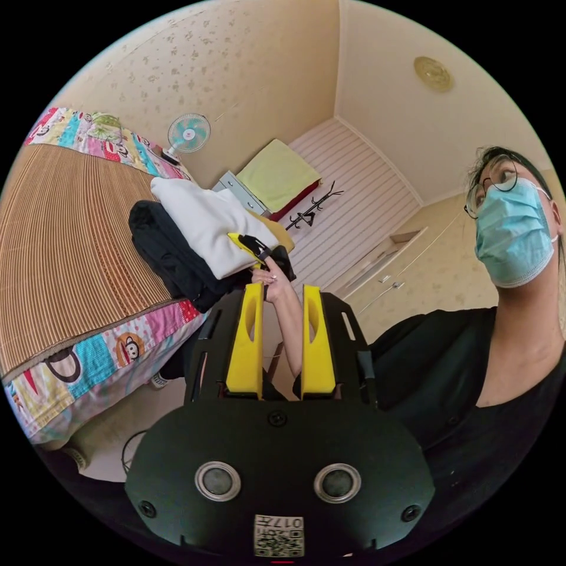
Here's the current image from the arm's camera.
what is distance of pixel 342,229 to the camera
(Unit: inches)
It's about 136.6 in away.
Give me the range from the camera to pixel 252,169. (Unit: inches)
That's 114.8 in.
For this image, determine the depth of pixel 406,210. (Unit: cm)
Somewhere near 317.6 cm.
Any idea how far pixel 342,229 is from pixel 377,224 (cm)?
87.1 cm
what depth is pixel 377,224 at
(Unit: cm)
335.2 cm, roughly.
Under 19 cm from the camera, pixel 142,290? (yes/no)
No.
